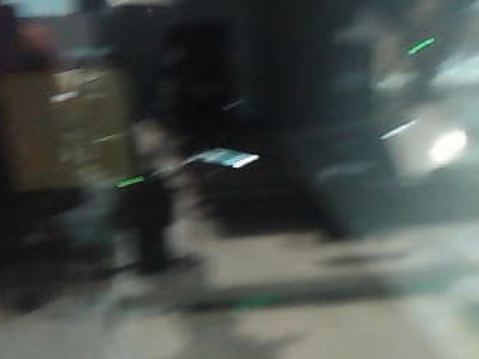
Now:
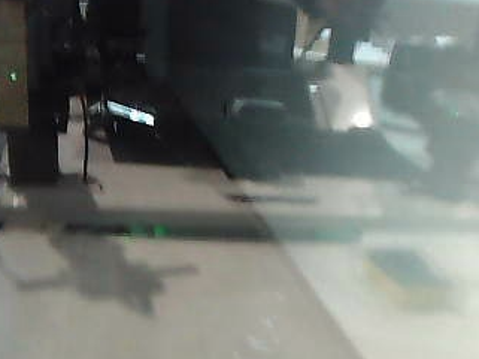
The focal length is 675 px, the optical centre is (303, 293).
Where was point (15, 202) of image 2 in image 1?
[139, 287]
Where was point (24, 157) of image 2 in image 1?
[144, 246]
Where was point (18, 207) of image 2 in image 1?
[142, 291]
